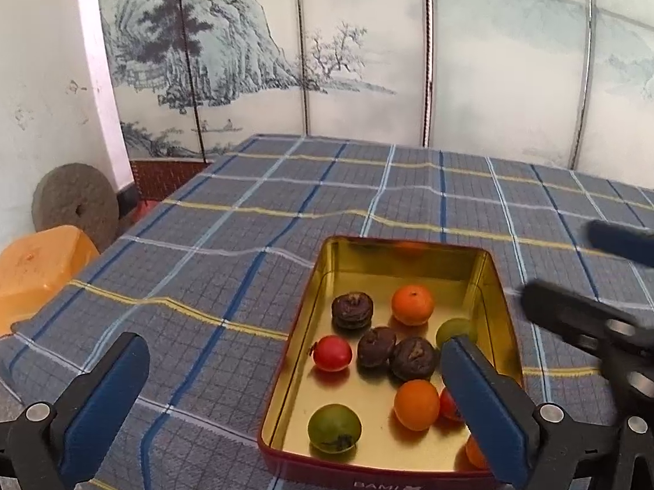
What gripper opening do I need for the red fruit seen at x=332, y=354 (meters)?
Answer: 0.032 m.
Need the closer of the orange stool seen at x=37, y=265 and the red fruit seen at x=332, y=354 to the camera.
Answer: The red fruit.
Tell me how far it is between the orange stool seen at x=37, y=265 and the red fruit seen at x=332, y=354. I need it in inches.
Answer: 31.6 in.
